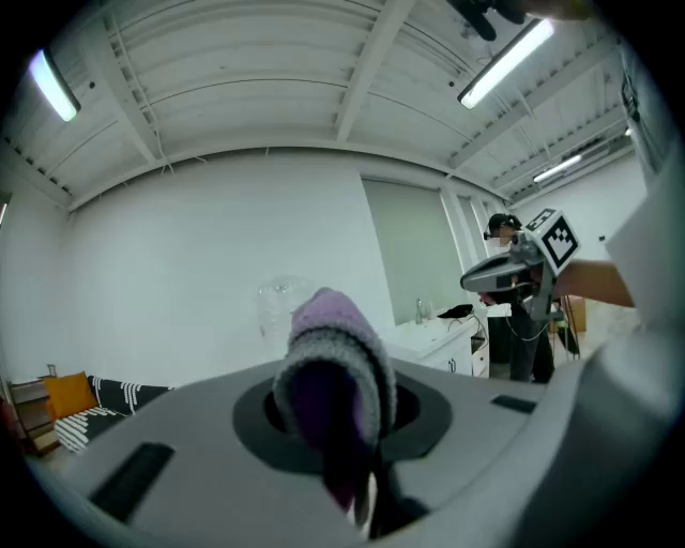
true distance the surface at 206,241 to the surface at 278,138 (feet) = 3.7
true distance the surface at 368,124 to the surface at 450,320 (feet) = 7.2
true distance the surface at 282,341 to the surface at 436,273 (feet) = 6.3
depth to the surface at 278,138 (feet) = 3.9
